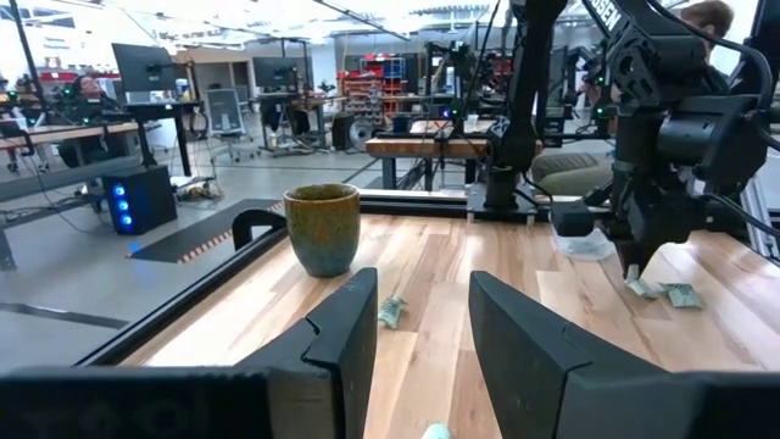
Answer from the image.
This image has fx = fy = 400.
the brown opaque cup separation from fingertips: 16 in.
